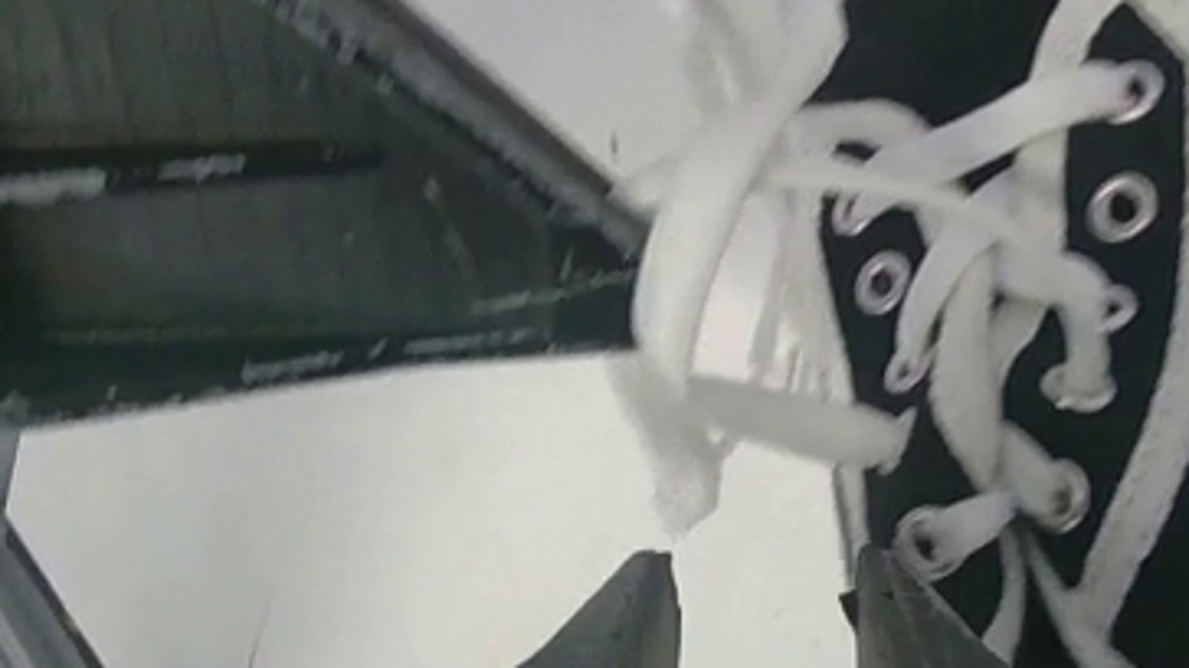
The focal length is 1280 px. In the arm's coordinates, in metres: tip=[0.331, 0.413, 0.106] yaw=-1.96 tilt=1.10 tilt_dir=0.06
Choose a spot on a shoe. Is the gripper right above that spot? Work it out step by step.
Shoe: pixel (1095, 122)
Spot straight below the gripper: (1114, 553)
Offset right in the picture ≈ 0.022 m
Offset up in the picture ≈ 0.060 m
Picture right, in the arm's axes = (cos(yaw), sin(yaw)) = (cos(-1.96), sin(-1.96)) = (-0.379, -0.925)
Picture up, in the arm's axes = (-sin(yaw), cos(yaw)) = (0.925, -0.379)
Move = offset right × picture right + offset up × picture up = 0.022 × (-0.379, -0.925) + 0.060 × (0.925, -0.379) = (0.047, -0.043) m
Goal = tip + move = (0.331, 0.413) + (0.047, -0.043) = (0.378, 0.370) m
Length of the move = √(0.047² + (-0.043)²) = 0.064 m
Lined up (within 0.02 m)? 0.064 ≥ 0.02, so no
